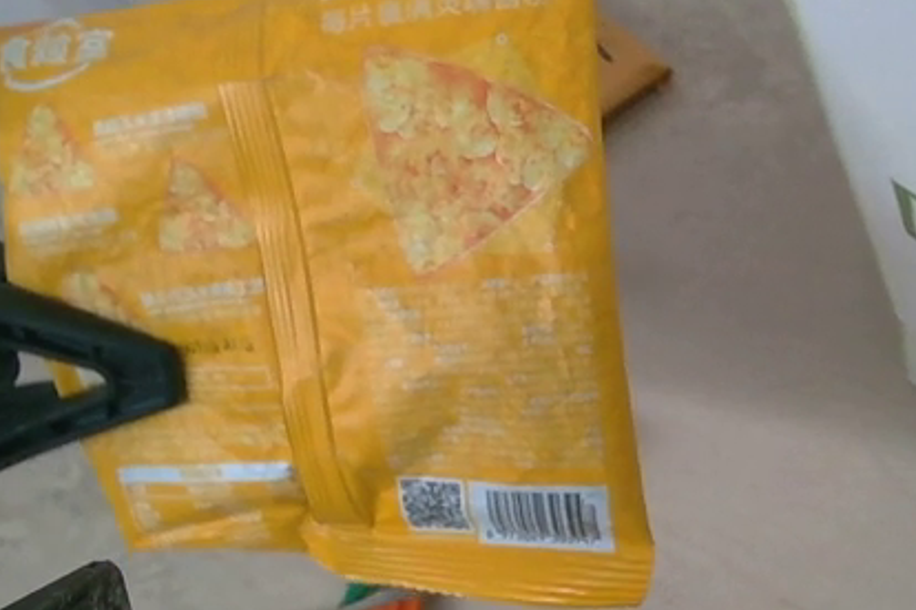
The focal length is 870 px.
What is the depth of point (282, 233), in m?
0.178
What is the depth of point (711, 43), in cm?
45.6
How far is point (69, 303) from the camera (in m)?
0.186
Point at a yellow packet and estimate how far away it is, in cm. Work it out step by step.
Location: (397, 133)
Edge pixels: (43, 289), (607, 236)
Apparent size = √((607 − 43)² + (289 − 236)²) = 566 px
Actual size ≈ 12.1 cm
Distance = focal length × actual size ÷ apparent size = 870 × 12.1 ÷ 566 = 18.6 cm
